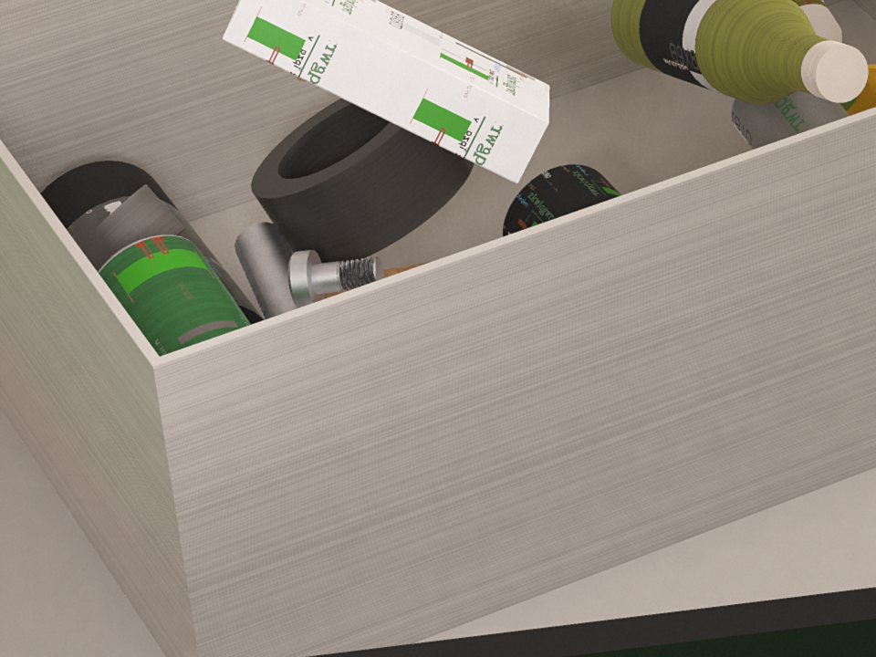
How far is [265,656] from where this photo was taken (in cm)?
195.8

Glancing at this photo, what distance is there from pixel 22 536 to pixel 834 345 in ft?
1.429

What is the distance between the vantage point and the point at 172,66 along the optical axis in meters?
2.239

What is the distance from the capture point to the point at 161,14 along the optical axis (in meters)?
2.217

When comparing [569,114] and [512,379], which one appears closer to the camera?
[512,379]

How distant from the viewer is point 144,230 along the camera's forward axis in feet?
6.849

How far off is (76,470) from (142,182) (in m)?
0.210

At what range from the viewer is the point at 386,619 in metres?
1.980

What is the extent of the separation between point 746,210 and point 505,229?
28.0 centimetres

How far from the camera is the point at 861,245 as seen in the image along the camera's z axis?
1.990 meters

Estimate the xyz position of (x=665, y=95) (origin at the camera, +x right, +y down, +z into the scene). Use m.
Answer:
(0.135, -0.138, 2.366)

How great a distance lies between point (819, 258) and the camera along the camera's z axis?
6.502ft

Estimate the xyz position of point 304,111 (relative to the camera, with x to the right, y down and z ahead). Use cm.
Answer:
(-7.7, -12.5, 229.7)

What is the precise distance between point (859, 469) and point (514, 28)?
39.9 cm

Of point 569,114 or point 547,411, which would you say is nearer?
point 547,411

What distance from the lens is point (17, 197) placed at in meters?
1.975

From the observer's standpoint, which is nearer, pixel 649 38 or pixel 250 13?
pixel 250 13
